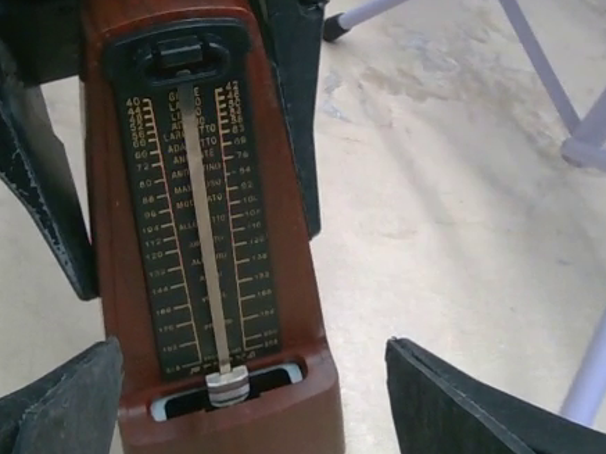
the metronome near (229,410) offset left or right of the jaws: 0.9cm to the left
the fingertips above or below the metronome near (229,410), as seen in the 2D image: above
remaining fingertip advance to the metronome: 2.5cm
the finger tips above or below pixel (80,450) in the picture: above
